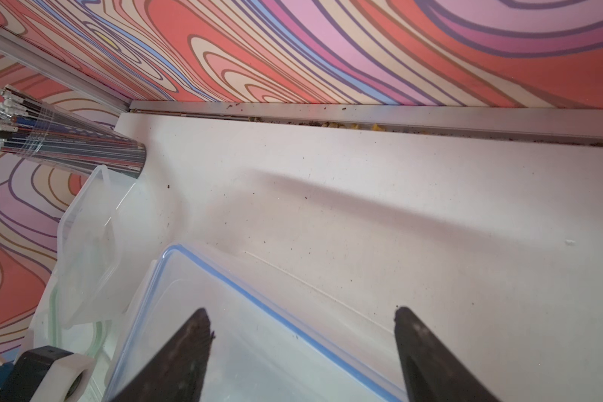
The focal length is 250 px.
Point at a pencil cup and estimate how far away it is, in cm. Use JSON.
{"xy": [70, 146], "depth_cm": 38.8}
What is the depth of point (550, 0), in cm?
14.5
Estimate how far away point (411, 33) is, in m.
0.196
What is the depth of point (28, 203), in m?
0.532
